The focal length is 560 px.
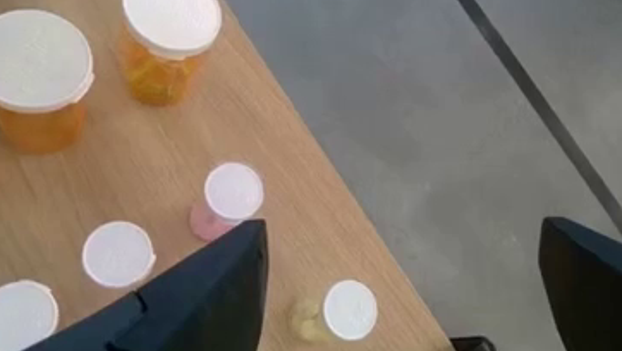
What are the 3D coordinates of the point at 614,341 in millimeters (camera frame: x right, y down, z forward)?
(44, 24, 79)

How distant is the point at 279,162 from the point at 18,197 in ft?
0.440

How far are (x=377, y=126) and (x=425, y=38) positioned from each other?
369 mm

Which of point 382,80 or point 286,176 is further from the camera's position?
point 382,80

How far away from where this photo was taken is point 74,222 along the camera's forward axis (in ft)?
0.938

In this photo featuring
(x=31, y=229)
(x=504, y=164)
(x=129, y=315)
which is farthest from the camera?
(x=504, y=164)

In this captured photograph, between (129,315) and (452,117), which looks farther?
(452,117)

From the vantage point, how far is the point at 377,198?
148.6cm

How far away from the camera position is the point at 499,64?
5.859 ft

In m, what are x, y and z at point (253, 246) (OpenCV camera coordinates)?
(-0.009, 0.012, 0.095)

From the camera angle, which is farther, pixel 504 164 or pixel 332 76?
pixel 504 164

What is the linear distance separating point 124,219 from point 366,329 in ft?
0.443

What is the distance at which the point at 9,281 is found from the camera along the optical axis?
0.886ft

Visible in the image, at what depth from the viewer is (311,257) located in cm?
32.2

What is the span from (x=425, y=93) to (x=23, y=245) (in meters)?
1.472

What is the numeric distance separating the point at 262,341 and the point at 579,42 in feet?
6.695

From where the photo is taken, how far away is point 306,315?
299 mm

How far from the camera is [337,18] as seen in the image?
1.606m

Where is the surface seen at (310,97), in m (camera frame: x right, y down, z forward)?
(0.001, -0.212, 1.500)

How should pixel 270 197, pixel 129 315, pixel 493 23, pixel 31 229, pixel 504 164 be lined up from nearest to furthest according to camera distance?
1. pixel 129 315
2. pixel 31 229
3. pixel 270 197
4. pixel 504 164
5. pixel 493 23

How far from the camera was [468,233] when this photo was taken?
155.6 cm

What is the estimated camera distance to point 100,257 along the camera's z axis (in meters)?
0.228
